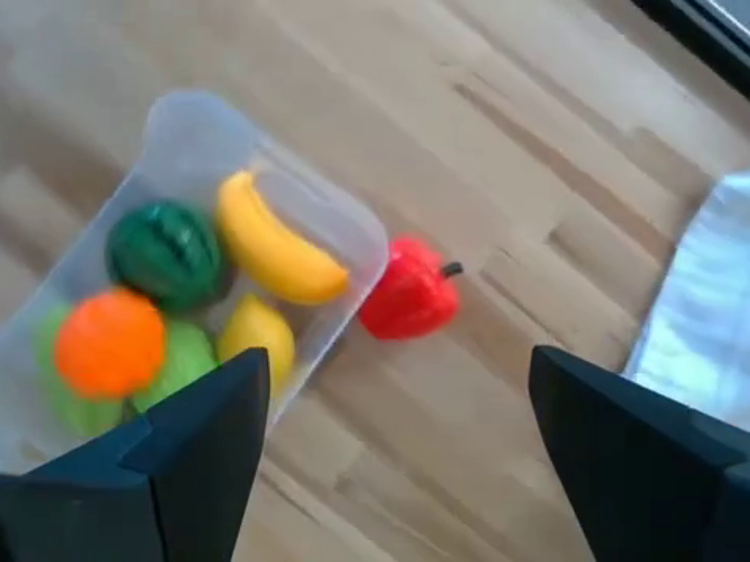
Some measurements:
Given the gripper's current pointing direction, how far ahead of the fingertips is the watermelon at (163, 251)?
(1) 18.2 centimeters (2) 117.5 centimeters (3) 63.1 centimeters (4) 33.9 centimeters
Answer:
(1)
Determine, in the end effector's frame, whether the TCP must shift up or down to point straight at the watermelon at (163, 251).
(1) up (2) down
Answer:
(2)
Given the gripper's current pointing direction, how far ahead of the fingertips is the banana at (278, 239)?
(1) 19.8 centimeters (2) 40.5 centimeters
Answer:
(1)
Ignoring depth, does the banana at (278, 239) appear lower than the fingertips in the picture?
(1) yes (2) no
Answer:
(2)
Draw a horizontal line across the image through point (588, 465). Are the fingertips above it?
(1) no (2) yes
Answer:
(2)
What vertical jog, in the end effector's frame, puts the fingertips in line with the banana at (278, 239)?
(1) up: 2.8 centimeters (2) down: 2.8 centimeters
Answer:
(2)
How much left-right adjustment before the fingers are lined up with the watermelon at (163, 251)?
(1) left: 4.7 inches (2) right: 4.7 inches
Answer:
(1)
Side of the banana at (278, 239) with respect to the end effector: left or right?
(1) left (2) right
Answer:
(1)
